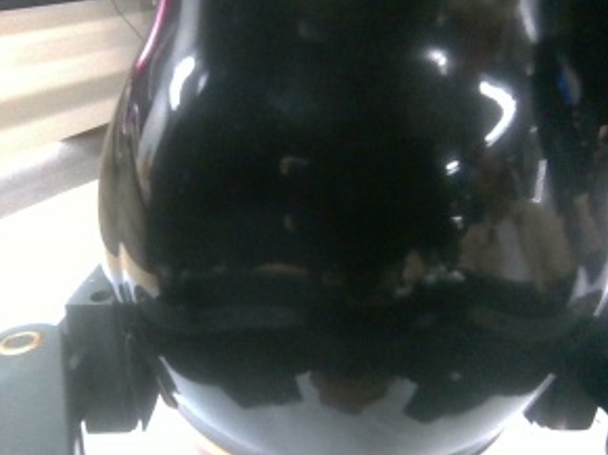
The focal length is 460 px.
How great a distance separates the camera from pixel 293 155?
5.2cm

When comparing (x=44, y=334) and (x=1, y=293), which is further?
(x=1, y=293)

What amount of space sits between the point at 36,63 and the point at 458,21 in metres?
1.51

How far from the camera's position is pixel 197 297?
0.200 ft

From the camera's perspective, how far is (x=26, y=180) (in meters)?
1.37

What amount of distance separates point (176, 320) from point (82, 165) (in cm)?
167.7

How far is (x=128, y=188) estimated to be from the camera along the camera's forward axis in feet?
0.20

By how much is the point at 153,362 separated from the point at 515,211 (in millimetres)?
59

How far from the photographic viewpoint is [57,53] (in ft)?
4.27

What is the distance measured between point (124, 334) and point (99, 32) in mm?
1588

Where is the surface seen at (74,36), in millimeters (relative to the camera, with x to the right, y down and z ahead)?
(-698, -582, 1323)

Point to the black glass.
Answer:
(358, 178)

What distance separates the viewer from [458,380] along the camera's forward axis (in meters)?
0.06

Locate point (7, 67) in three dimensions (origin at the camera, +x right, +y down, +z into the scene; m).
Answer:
(-0.821, -0.443, 1.194)

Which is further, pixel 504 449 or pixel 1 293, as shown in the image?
pixel 1 293

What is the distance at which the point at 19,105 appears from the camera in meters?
1.26

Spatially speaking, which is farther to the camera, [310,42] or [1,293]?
[1,293]

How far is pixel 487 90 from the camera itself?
5.2 centimetres
